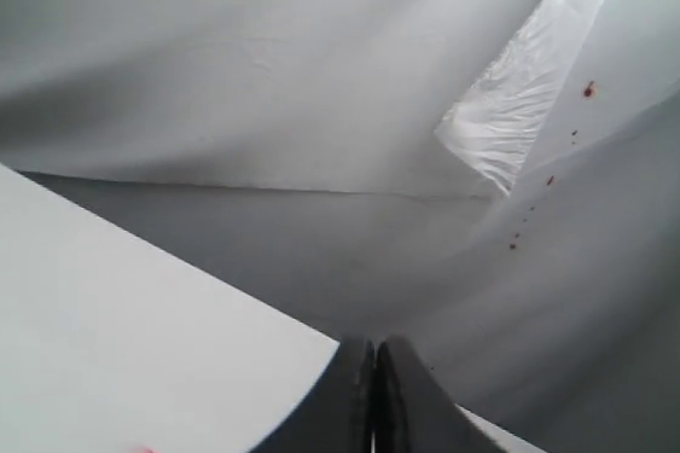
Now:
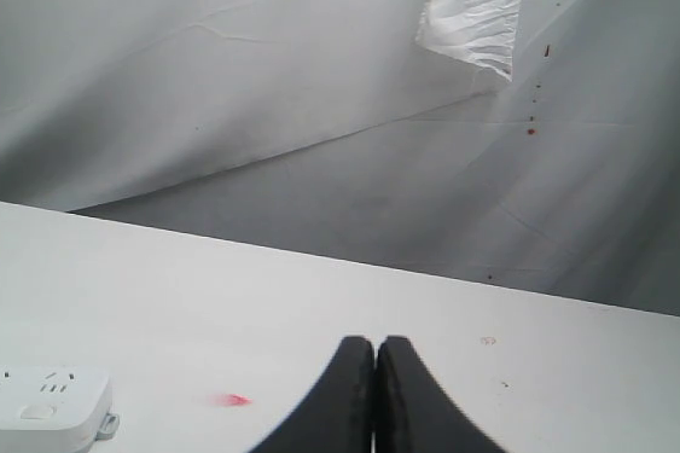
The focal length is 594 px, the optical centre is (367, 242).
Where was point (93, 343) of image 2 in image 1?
[29, 349]
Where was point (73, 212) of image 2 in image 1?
[50, 177]
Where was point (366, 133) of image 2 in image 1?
[361, 197]
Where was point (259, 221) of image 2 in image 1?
[231, 245]
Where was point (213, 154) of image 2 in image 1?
[208, 168]
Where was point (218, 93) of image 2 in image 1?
[232, 114]
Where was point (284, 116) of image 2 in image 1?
[288, 156]
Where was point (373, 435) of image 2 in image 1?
on the gripper
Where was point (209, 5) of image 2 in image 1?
[252, 33]
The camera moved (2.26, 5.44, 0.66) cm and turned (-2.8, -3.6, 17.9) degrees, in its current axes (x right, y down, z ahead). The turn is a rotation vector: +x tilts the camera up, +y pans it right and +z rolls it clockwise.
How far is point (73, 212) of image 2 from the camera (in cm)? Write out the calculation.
In image 1: (50, 177)
Lens distortion: small
Corrected for the turn = (50, 177) rotated by (2.8, 3.6, -17.9) degrees = (86, 243)
Disparity in y = 243 - 212 = 31 px
Pixels from centre = 243 - 242 = 1 px
Depth = (focal length × move down - pixels from centre × move ahead) / disparity = (594 × 5.44 - 1 × 0.66) / 31 = (3231.36 - 0.66) / 31 = 3230.7 / 31 = 104.2 cm
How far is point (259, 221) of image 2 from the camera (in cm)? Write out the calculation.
In image 1: (231, 245)
Lens distortion: small
Corrected for the turn = (231, 245) rotated by (2.8, 3.6, -17.9) degrees = (272, 252)
Disparity in y = 252 - 221 = 31 px
Pixels from centre = 252 - 242 = 10 px
Depth = (focal length × move down - pixels from centre × move ahead) / disparity = (594 × 5.44 - 10 × 0.66) / 31 = (3231.36 - 6.6) / 31 = 3224.76 / 31 = 104.0 cm
